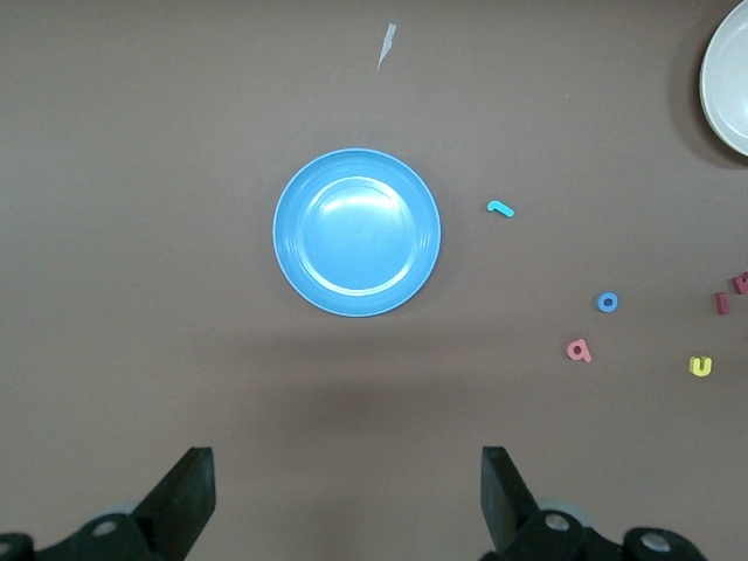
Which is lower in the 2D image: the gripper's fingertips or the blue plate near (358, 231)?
The gripper's fingertips.
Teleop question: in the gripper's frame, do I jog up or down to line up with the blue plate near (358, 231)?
Up.
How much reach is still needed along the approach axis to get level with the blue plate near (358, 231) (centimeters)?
Approx. 40 centimeters.
